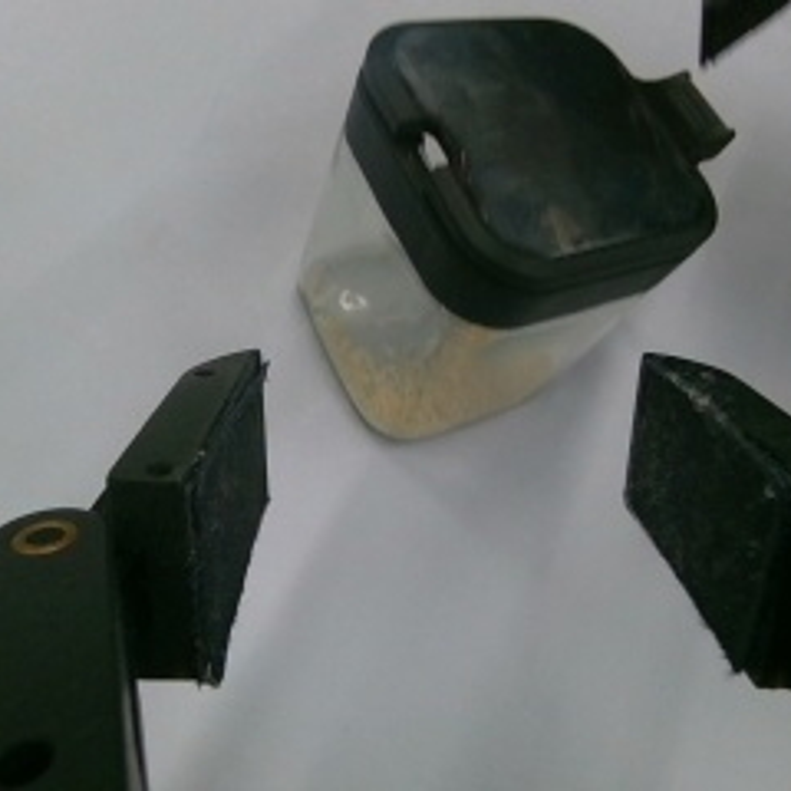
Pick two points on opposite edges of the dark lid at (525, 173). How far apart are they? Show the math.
Actual size ≈ 8.1 cm
Edges: (367, 173), (697, 173)
Size in the image = 697 − 367 = 330 px
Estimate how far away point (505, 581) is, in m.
0.205
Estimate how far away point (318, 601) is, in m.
0.187
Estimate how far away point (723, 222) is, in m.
0.305
